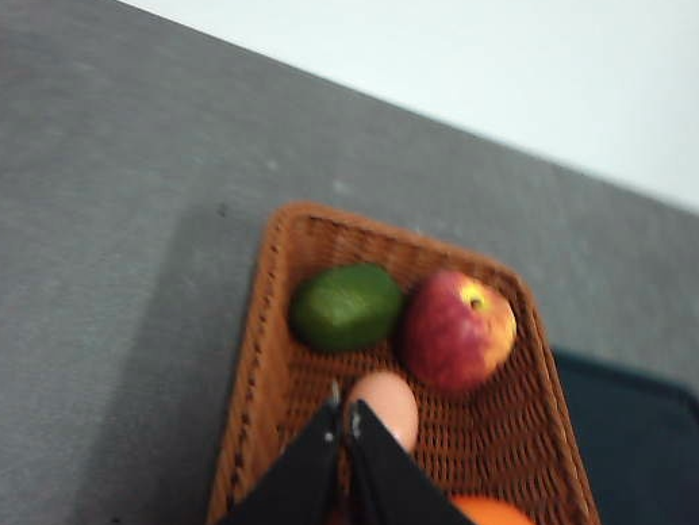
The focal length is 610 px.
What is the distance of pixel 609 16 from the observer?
2.192 ft

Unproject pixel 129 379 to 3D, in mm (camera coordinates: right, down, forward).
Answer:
(-128, 68, 356)

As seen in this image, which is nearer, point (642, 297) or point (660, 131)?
point (642, 297)

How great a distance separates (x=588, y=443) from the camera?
441 mm

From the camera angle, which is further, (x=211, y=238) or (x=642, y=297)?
(x=642, y=297)

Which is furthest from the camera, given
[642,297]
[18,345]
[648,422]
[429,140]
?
[429,140]

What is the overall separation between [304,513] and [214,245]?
390 mm

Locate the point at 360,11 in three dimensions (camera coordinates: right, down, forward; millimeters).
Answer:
(12, -272, 673)

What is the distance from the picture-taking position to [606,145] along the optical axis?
0.77 metres

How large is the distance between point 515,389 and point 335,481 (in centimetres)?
31.7

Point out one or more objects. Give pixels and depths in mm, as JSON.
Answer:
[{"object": "apple", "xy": [457, 332], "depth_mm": 373}, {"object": "basket", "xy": [254, 397], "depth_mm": 298}, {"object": "egg", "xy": [387, 405], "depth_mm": 343}]

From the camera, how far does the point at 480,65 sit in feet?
2.33

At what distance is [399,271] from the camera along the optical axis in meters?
0.45

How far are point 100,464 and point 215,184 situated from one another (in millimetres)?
258

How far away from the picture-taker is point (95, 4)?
0.66 meters

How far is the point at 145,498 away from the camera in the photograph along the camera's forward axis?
312 mm

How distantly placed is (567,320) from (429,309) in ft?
0.71

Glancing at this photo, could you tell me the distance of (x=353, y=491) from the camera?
0.340 feet
